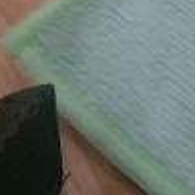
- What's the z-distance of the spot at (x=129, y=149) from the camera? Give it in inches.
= 4.7
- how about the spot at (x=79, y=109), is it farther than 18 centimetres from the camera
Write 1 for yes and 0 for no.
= 0
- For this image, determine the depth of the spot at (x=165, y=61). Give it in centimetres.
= 12.5
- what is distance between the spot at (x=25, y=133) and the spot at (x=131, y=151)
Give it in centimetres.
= 4.3
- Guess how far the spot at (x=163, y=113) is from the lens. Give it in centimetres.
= 11.9
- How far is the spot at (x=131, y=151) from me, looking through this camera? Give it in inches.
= 4.6
